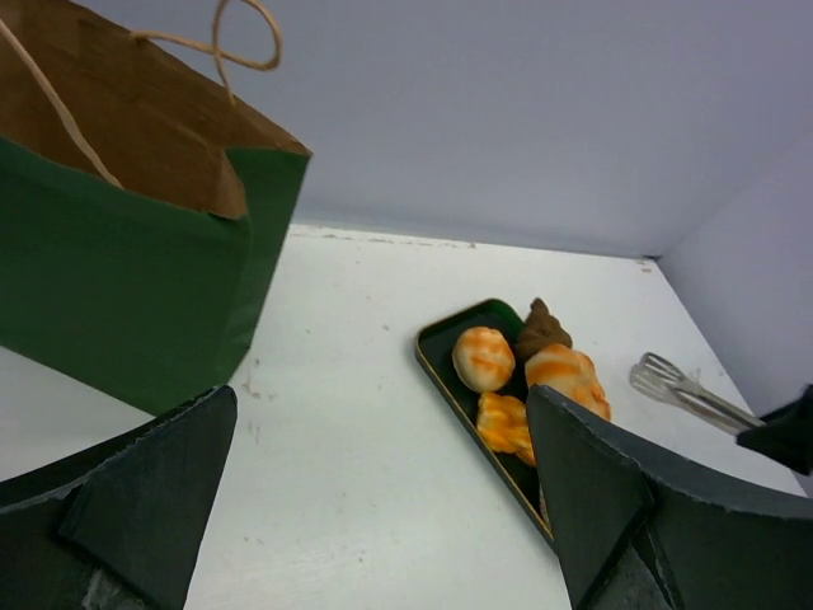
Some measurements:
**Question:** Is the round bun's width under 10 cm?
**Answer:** Yep

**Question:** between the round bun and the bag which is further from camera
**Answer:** The round bun

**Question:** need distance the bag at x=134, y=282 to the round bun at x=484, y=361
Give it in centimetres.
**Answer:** Approximately 37.6 cm

